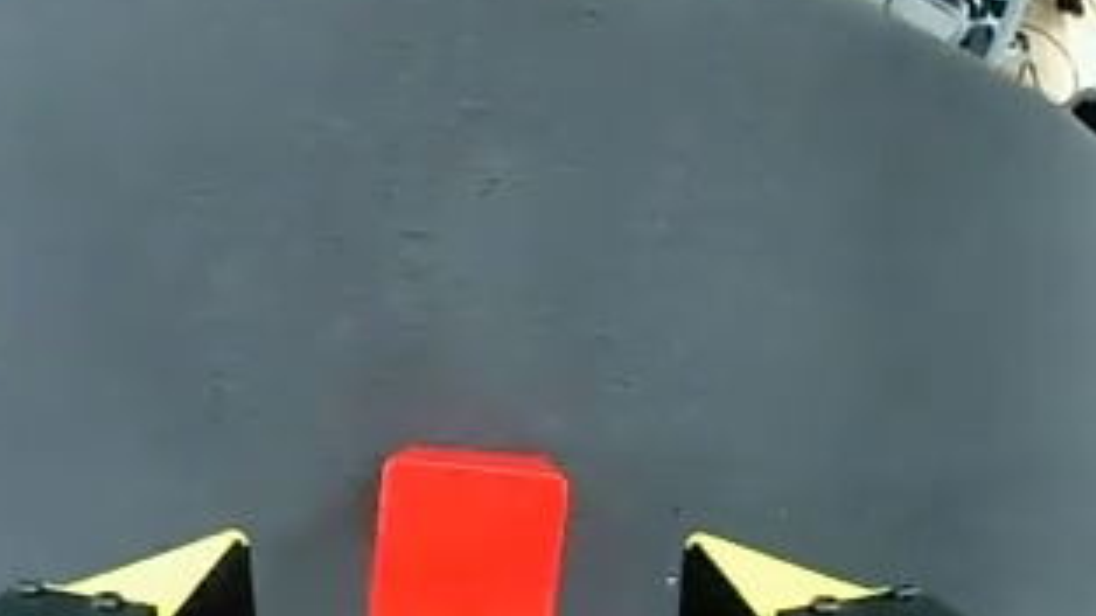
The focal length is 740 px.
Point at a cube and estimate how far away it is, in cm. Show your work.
Position in the image: (470, 537)
Edges: (375, 537), (560, 556)
Apparent size = √((560 - 375)² + (556 - 537)²) = 186 px
Real size ≈ 3.0 cm
Depth = focal length × real size / apparent size = 740 × 3.0 / 186 = 11.9 cm
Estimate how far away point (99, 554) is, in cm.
14.2
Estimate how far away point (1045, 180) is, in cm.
15.1
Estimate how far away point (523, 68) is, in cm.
16.0
